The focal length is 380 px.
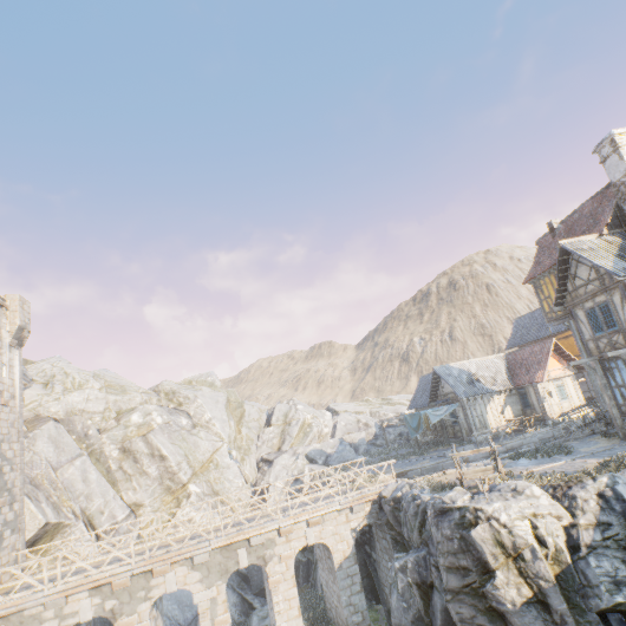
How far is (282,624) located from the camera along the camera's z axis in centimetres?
1603

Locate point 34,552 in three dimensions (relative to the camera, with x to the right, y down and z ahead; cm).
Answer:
(-1541, 1340, 2167)

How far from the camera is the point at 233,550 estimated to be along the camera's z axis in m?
16.6

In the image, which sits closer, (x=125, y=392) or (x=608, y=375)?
(x=608, y=375)

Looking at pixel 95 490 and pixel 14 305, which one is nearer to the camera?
pixel 14 305

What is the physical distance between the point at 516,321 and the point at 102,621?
40.3 meters

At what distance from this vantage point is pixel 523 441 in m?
24.1

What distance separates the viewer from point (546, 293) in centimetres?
2349

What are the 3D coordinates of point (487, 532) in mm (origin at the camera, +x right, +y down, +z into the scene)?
(5436, 6833, 11217)

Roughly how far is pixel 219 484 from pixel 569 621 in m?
28.8

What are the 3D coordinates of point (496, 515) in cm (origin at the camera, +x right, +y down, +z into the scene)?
(573, 632, 1121)

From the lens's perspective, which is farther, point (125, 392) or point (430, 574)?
point (125, 392)

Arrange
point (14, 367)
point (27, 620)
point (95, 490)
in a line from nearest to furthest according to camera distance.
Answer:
point (27, 620), point (14, 367), point (95, 490)

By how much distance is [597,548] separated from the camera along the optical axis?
31.8ft

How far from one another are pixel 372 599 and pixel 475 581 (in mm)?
12036

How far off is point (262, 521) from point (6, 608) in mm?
9528

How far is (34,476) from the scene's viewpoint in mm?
24335

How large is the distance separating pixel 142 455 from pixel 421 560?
25.1 metres

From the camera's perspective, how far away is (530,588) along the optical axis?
1027 centimetres

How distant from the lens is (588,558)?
960 centimetres

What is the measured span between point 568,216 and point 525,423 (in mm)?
16212

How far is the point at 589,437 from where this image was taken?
19584 millimetres

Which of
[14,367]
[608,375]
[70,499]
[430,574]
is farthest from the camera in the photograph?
[70,499]
